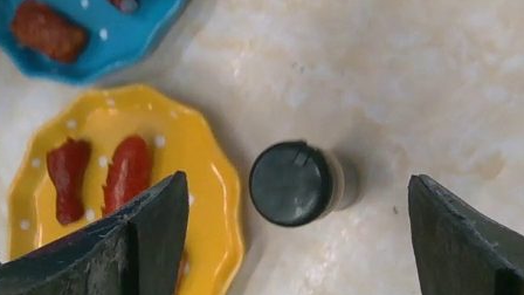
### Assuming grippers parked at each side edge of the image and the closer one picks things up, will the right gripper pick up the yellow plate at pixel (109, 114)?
no

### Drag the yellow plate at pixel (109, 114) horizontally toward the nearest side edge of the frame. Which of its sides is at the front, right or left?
left

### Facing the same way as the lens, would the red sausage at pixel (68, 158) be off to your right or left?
left

